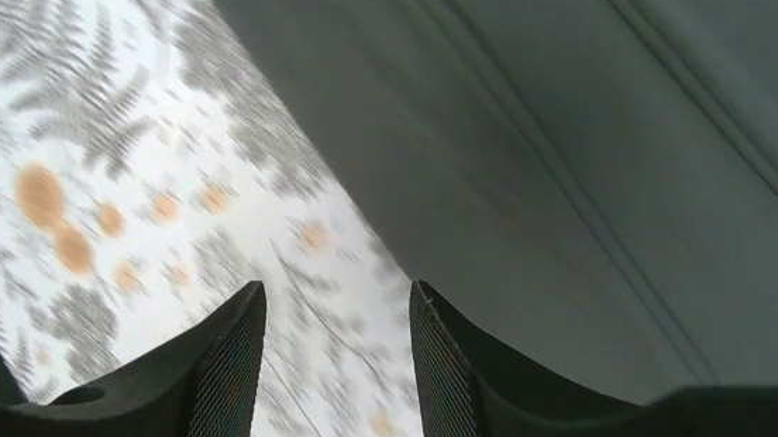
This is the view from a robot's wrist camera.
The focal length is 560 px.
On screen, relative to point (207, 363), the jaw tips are higher.
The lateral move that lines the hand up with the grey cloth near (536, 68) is 8.5 cm right.
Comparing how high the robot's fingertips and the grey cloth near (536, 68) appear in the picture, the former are lower.
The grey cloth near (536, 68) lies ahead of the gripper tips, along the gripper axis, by 12.2 cm.
